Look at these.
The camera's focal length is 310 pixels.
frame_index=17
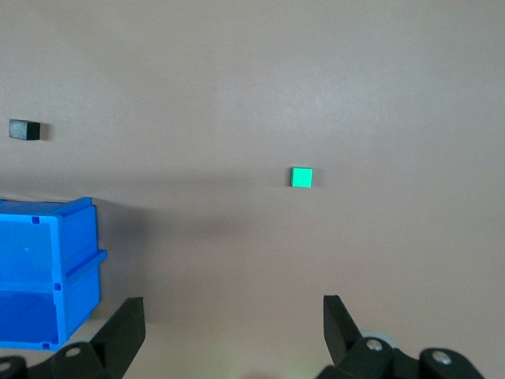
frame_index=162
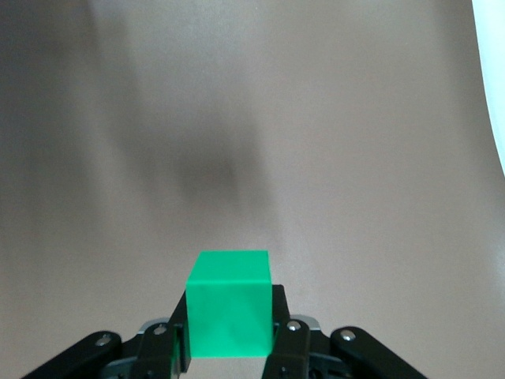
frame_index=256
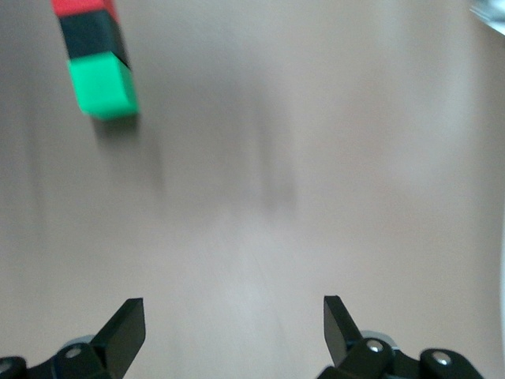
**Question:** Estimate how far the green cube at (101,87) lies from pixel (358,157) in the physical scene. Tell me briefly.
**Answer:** Looks like 22.0 cm.

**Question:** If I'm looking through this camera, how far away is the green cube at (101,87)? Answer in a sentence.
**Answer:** The green cube at (101,87) sits about 22.1 cm away.

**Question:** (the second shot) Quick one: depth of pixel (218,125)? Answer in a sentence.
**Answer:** It's roughly 29.7 cm from the lens.

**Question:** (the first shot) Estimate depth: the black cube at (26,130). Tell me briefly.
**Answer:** About 59.1 cm.

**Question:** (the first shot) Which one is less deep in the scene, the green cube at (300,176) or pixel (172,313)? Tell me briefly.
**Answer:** The green cube at (300,176), it seems.

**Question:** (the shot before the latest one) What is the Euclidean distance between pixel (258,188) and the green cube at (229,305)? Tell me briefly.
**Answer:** Around 18.0 cm.

